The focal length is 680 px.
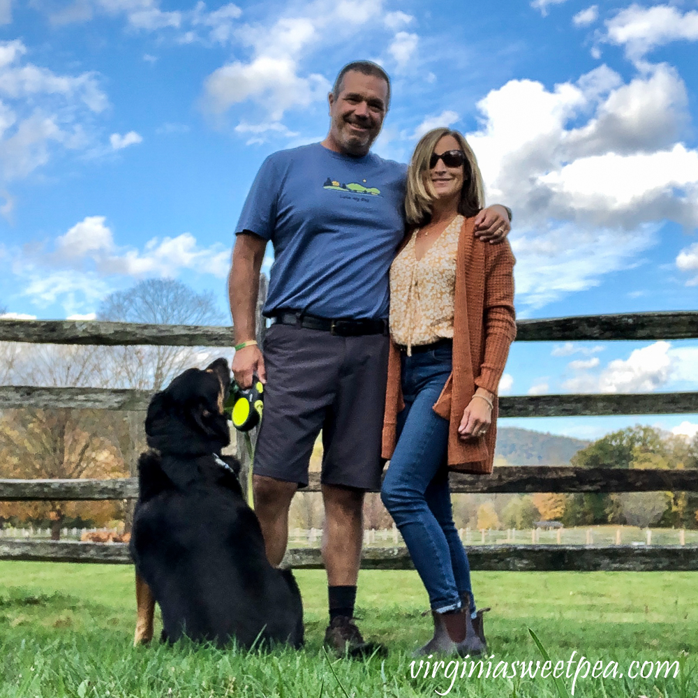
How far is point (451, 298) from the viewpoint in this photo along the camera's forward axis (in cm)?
242

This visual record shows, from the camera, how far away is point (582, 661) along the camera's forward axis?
6.63ft

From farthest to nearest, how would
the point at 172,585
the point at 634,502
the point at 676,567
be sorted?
1. the point at 634,502
2. the point at 676,567
3. the point at 172,585

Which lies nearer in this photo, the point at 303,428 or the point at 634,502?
the point at 303,428

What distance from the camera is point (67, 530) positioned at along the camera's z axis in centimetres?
1002

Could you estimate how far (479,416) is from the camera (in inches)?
90.8

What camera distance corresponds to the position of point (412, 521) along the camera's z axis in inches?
92.4

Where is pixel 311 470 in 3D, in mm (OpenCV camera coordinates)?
(-236, 770, 4312)

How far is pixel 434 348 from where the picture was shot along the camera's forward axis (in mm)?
2434

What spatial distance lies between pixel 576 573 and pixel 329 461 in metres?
3.63

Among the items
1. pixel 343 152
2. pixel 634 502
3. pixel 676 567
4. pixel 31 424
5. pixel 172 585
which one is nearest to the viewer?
pixel 172 585

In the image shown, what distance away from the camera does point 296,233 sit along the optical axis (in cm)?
270

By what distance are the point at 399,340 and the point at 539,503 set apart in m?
8.97

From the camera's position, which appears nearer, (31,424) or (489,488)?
(489,488)

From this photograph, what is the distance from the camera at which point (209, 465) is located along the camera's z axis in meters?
2.54

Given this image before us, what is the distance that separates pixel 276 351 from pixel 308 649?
45.0 inches

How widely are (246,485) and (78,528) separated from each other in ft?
23.4

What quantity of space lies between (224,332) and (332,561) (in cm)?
206

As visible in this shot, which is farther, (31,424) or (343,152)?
(31,424)

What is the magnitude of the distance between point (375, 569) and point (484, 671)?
7.14 ft

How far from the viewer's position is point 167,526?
2.42 m

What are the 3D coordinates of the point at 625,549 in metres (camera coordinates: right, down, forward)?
(1.65, 1.20, 4.07)

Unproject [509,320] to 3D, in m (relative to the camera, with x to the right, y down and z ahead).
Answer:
(0.58, -0.10, 2.46)
